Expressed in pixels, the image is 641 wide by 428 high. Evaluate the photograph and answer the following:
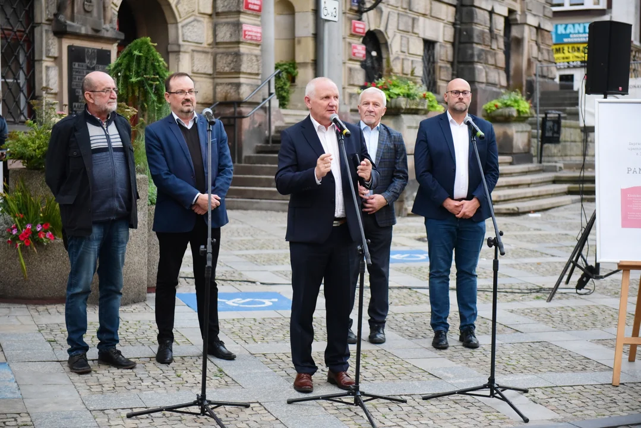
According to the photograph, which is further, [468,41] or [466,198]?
[468,41]

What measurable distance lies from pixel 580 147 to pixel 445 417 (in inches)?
884

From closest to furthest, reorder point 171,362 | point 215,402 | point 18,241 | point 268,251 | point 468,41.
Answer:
point 215,402, point 171,362, point 18,241, point 268,251, point 468,41

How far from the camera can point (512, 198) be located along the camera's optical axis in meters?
18.0

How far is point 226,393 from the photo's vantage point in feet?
17.9

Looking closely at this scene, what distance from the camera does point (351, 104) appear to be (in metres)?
20.8

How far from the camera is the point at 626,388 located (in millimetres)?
5867

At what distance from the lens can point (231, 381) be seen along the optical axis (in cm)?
571

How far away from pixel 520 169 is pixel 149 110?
13.2 m

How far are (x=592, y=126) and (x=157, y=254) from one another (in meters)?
17.4

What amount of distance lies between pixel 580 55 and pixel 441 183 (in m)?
37.8

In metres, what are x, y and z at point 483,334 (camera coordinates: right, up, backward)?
(1.35, -1.00, -7.32)

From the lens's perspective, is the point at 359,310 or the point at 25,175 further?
the point at 25,175

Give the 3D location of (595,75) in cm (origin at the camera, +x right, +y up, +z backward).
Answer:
(291, 147, -930)

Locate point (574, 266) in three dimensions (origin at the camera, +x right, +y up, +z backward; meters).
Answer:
(2.64, -0.54, -9.14)

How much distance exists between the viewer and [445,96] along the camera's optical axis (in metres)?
6.99

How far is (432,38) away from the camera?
24.2 metres

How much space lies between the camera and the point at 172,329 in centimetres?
648

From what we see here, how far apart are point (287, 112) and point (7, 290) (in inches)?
470

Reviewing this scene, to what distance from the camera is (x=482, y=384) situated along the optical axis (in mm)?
5832

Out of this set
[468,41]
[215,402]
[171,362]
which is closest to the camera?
[215,402]

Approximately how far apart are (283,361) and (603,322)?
3244 millimetres

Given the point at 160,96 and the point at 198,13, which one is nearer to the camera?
the point at 160,96
